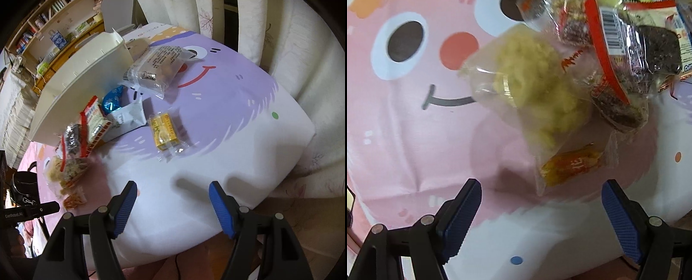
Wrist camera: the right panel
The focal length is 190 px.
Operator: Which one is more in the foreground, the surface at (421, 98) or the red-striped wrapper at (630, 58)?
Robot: red-striped wrapper at (630, 58)
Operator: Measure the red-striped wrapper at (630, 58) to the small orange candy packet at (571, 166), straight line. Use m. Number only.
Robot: 0.090
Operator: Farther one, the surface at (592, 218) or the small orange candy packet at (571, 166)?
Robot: surface at (592, 218)
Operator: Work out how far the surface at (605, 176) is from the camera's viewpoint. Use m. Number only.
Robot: 0.157
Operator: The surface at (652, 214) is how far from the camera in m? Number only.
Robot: 0.168
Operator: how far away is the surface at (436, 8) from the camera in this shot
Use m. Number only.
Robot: 0.129
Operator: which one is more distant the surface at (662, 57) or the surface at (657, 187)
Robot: surface at (657, 187)
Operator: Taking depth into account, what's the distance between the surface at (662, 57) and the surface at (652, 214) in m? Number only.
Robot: 0.170
